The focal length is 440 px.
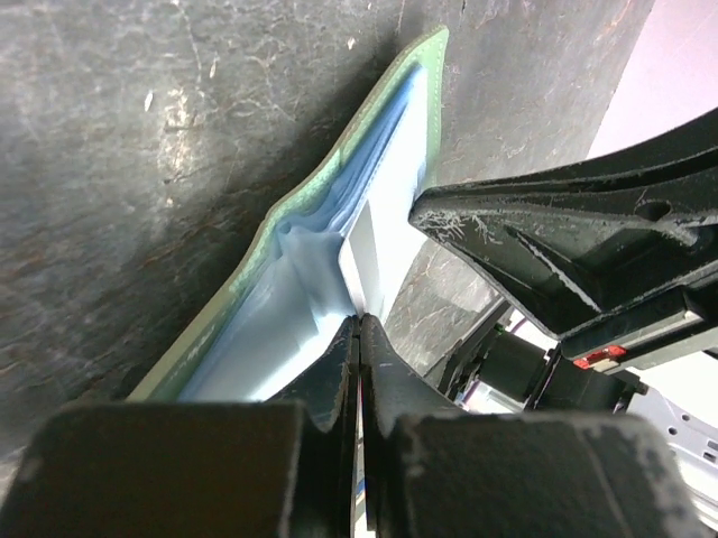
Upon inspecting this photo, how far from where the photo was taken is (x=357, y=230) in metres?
0.134

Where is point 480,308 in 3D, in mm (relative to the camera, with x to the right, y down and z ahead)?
(113, 38, 432)

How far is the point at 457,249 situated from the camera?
176 millimetres

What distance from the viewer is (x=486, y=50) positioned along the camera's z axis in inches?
7.38

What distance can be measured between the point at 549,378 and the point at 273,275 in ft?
1.258

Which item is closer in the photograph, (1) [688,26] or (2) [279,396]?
(2) [279,396]

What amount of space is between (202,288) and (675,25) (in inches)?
26.75

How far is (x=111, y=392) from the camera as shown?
9.9cm

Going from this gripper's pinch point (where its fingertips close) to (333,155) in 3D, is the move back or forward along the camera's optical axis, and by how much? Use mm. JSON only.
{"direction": "back", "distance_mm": 26}

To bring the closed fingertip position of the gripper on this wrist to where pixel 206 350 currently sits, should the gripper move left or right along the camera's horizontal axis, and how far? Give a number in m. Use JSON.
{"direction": "left", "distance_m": 0.040}

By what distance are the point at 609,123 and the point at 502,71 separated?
1.611 ft

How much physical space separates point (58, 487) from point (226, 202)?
0.080 meters

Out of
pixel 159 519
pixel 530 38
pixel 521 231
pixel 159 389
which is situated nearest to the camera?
pixel 159 519

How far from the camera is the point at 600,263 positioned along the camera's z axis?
16.5cm

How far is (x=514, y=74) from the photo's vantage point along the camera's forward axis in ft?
0.748

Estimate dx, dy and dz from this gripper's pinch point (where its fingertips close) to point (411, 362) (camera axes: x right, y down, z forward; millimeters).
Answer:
(33, 44, 153)

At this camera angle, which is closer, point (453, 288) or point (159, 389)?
point (159, 389)

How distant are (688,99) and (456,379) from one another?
48.0cm

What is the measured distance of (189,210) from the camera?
96 mm

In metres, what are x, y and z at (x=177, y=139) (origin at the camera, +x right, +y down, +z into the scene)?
(-0.037, -0.026, 0.086)

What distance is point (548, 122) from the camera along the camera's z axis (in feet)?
1.102

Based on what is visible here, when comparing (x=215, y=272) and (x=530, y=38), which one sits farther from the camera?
(x=530, y=38)

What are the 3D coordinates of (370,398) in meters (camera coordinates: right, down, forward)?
(0.001, 0.024, 0.083)

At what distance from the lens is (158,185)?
3.43 inches

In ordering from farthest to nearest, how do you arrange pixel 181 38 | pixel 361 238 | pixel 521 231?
pixel 521 231 > pixel 361 238 > pixel 181 38

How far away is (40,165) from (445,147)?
158 millimetres

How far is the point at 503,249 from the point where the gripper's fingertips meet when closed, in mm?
66
